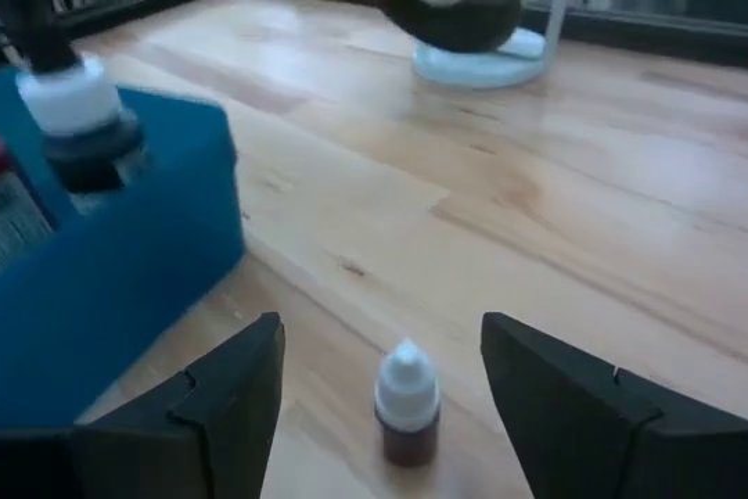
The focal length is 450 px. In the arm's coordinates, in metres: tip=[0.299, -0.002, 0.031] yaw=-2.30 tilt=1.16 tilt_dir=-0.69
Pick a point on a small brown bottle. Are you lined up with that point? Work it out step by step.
Small brown bottle: at (409, 394)
Going straight down, the gripper lands at: (385, 356)
Error right in the picture ≈ 0.006 m
Error up in the picture ≈ -0.008 m
Picture right, in the arm's axes = (cos(yaw), sin(yaw)) = (cos(-2.30), sin(-2.30)) = (-0.666, -0.746)
Picture up, in the arm's axes = (-sin(yaw), cos(yaw)) = (0.746, -0.666)
Move = error right × picture right + error up × picture up = 0.006 × (-0.666, -0.746) + (-0.008) × (0.746, -0.666) = (-0.010, 0.001) m
Target = tip + move = (0.299, -0.002) + (-0.010, 0.001) = (0.289, -0.001) m
Length of the move = √((-0.010)² + 0.001²) = 0.010 m
Lined up (within 0.02 m)? 0.010 < 0.02, so yes
